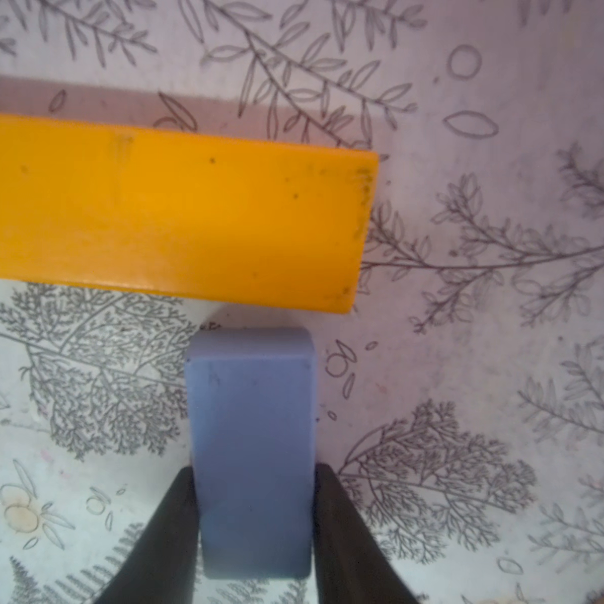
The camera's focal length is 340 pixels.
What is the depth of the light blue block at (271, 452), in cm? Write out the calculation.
Physical size: about 2.9 cm
Edges: (192, 454), (314, 452)
Size in pixels = sqrt((314 - 192)^2 + (454 - 452)^2) = 122 px
Depth = focal length * physical size / size in pixels = 340 * 2.9 / 122 = 8.1 cm
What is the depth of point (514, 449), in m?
0.093
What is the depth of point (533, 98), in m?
0.070
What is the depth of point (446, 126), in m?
0.072
